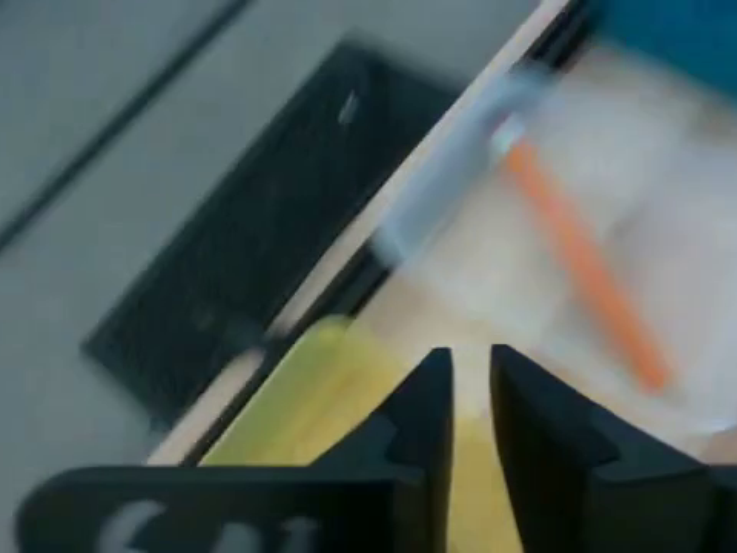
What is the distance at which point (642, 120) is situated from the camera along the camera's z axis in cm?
30.4

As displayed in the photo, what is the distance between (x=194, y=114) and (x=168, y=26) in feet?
1.207

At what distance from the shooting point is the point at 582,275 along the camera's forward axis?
0.907 ft

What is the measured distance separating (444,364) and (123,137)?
5.207ft

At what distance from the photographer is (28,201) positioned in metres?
1.464

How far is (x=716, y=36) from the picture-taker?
0.266m

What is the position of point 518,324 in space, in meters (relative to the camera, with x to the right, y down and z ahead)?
(0.086, 0.028, 0.277)

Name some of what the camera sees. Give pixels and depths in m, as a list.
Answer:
- long orange pencil (587, 269): 0.277 m

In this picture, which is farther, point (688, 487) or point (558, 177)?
point (558, 177)

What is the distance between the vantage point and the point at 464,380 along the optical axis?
10.84 inches

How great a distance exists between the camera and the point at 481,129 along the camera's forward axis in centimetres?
30.0

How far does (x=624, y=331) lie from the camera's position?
258 mm

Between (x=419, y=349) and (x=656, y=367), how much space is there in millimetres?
129

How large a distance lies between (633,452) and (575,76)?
1.093 ft

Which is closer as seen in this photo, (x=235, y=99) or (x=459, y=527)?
(x=459, y=527)

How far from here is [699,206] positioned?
0.277 metres

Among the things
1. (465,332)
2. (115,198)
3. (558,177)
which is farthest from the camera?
(115,198)

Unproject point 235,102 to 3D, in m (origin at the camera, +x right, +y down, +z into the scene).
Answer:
(-0.359, -0.478, 1.414)
